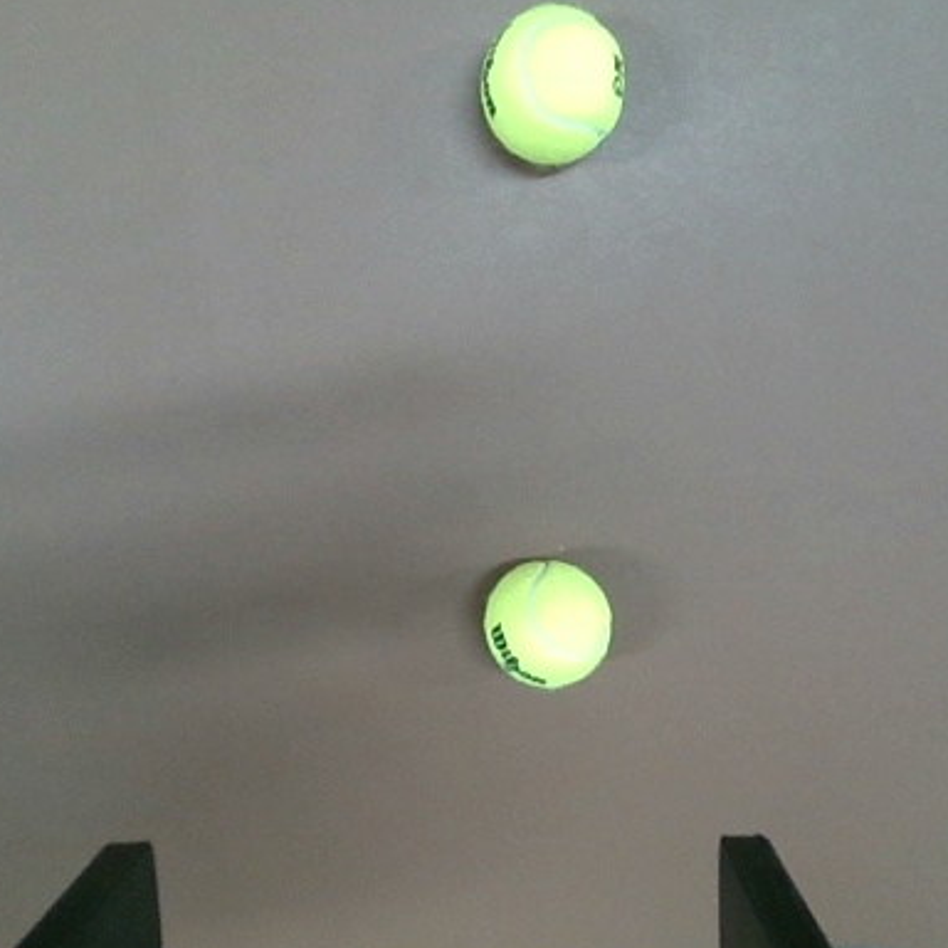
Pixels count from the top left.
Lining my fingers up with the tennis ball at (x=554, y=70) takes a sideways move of 1.4 inches to the right.
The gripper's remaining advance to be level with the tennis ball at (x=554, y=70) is 11.0 inches.
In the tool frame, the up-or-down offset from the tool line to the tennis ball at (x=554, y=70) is 8.7 inches up.
